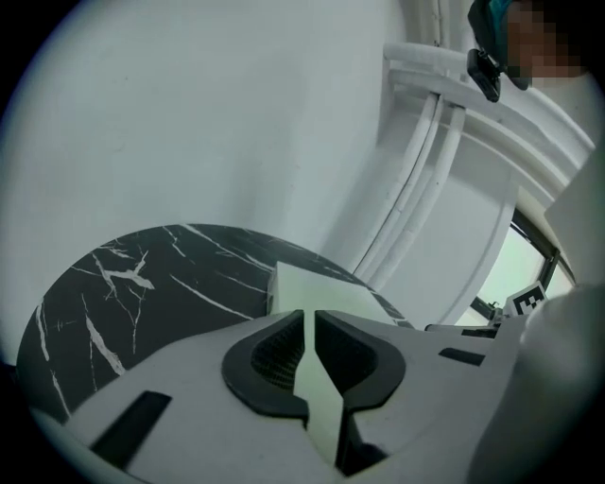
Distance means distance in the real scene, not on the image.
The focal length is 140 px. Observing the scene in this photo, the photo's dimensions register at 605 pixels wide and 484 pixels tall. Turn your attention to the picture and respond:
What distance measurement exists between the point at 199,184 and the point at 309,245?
70.9cm

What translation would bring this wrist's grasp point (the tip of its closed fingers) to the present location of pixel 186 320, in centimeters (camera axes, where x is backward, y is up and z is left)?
(-2.0, -4.2, 15.0)

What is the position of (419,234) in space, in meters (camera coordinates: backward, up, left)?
(-0.722, 0.041, -0.686)

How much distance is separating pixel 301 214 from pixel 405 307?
879 millimetres

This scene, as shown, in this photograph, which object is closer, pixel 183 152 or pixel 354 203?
pixel 183 152

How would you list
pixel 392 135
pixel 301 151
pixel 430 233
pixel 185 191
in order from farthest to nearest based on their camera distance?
pixel 392 135, pixel 430 233, pixel 301 151, pixel 185 191

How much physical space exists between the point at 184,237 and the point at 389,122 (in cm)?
140.2

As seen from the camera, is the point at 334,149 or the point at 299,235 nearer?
the point at 334,149

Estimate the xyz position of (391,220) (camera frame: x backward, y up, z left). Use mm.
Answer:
(-685, 112, -462)

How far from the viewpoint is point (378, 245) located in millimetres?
727

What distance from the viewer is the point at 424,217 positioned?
0.597m

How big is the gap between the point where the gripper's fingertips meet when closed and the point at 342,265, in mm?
779

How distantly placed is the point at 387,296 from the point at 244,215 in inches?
36.45

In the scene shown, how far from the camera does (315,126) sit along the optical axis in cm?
44.8

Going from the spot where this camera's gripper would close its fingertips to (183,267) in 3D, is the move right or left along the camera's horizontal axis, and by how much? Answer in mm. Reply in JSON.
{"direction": "left", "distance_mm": 211}

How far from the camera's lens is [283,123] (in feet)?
1.198

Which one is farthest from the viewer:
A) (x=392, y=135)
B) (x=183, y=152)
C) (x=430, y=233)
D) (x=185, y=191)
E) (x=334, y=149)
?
(x=392, y=135)

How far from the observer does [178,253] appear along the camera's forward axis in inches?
8.35

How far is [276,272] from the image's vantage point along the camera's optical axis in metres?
0.231

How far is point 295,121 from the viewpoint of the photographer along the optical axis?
387 mm

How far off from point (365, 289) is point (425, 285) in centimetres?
74.6

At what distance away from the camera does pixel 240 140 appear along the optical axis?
0.315 metres

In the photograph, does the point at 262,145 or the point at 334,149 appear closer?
the point at 262,145

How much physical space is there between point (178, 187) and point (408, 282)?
1135 mm

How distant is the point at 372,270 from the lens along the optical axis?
746mm

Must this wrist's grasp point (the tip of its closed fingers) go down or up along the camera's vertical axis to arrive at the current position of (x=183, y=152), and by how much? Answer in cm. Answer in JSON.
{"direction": "up", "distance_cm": 25.3}

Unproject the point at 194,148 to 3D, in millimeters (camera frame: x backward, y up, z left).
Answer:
(-244, 213, 253)
